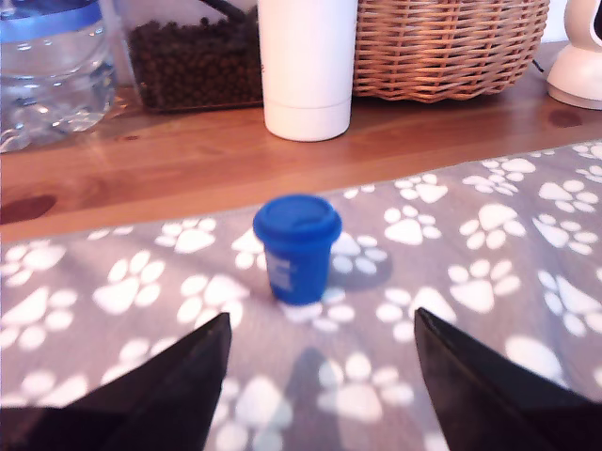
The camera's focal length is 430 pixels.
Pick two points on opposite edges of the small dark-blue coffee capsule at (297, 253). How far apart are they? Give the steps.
True size ≈ 4.7 cm
Edge pixels: (297, 194), (297, 305)
Apparent size = 305 − 194 = 111 px
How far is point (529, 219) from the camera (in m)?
0.221
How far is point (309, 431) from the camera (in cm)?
14.1
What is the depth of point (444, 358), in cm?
10.5
